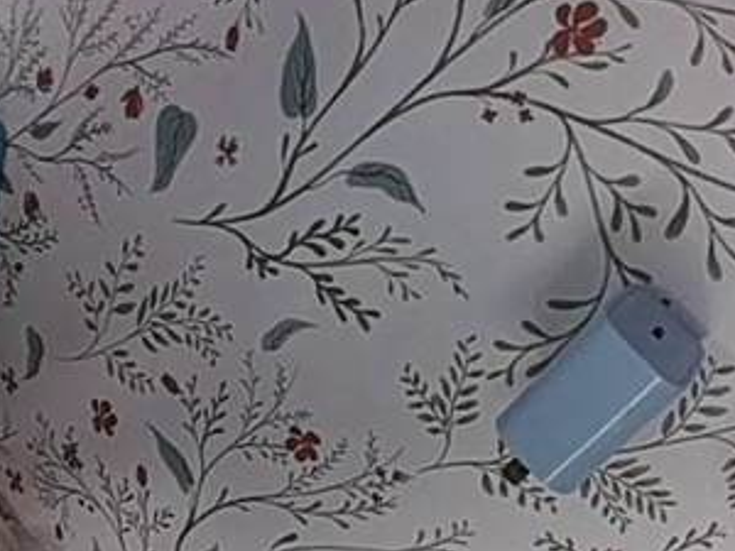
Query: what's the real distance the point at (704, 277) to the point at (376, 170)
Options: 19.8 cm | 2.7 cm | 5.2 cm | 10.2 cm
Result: 10.2 cm
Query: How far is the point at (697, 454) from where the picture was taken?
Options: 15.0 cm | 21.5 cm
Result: 21.5 cm
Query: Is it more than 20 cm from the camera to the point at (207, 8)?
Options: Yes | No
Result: Yes
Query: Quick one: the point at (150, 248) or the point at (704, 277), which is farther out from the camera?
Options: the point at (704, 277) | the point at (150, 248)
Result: the point at (150, 248)
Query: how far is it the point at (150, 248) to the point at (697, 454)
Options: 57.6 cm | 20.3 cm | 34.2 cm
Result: 20.3 cm
